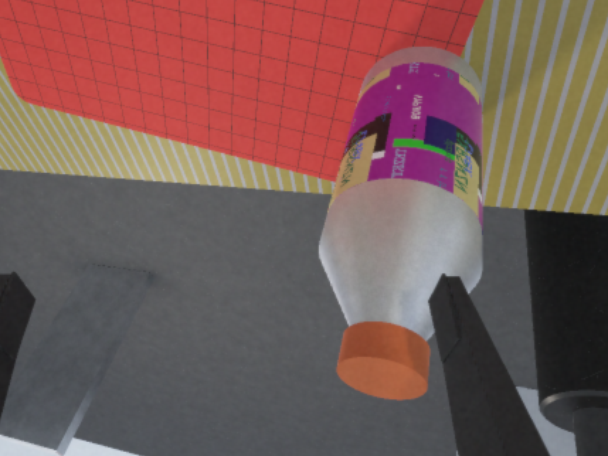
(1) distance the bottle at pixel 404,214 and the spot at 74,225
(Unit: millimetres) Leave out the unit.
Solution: 1830
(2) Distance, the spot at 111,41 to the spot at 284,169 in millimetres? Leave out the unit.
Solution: 133
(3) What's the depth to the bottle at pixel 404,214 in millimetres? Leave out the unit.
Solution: 178
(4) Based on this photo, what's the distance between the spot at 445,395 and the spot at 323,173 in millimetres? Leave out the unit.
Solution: 1985
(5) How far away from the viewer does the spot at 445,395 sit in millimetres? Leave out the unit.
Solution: 2097
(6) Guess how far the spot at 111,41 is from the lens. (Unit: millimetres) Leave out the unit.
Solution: 286
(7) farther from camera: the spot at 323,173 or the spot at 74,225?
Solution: spot at 74,225
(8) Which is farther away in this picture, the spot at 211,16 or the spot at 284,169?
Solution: spot at 284,169
